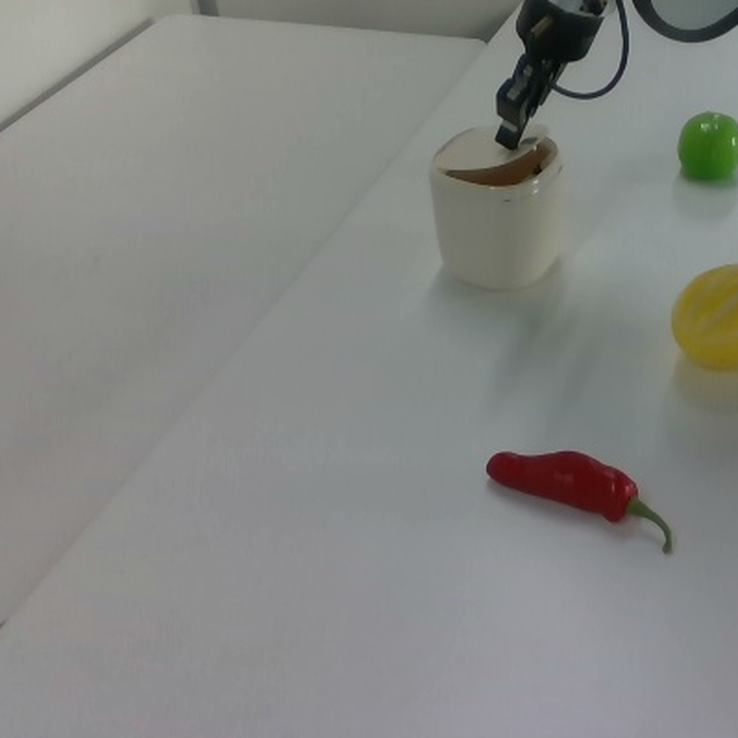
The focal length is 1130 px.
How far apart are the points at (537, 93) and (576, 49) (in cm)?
6.8
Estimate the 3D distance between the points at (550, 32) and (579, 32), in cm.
2.7
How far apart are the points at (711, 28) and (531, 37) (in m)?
0.201
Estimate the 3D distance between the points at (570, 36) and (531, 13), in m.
0.041
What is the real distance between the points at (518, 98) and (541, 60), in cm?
4.1
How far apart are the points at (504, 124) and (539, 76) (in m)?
0.083
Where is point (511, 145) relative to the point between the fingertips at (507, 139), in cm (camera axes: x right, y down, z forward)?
0.3, 0.7, -0.9
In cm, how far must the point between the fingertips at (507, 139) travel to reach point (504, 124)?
2.9
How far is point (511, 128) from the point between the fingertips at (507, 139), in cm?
2.9
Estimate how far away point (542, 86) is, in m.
1.078
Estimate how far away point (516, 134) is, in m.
1.135
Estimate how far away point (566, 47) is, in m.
1.031
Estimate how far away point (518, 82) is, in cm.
105.3
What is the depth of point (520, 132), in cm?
113.4
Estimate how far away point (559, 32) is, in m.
1.020
